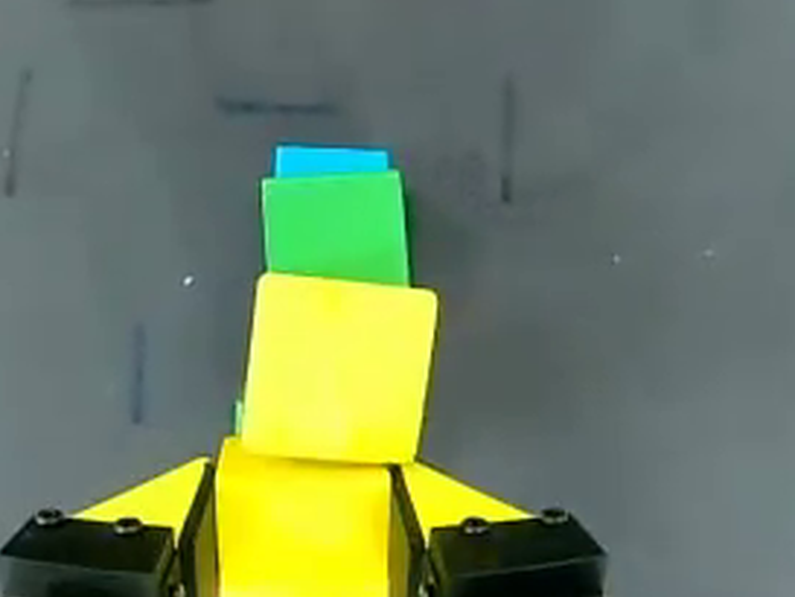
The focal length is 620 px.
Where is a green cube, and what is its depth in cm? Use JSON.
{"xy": [336, 228], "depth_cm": 13.0}
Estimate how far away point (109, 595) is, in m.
0.067
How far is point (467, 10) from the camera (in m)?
0.197
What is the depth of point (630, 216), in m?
0.196
